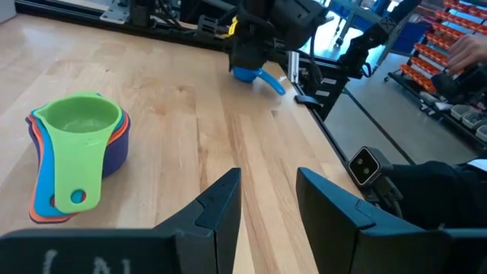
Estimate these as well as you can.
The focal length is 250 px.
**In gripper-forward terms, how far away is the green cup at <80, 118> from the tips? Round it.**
Close to 6 inches.

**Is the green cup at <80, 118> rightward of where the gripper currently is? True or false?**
false

